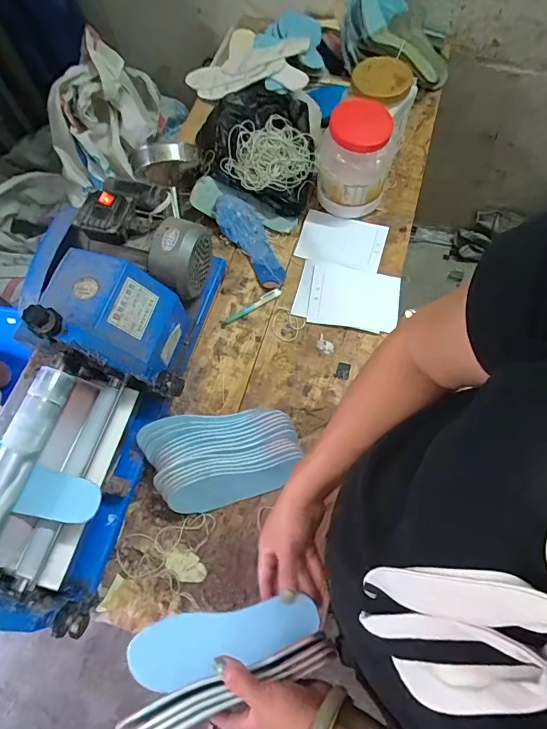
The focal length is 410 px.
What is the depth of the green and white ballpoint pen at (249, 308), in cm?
83.5
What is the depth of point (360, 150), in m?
0.774
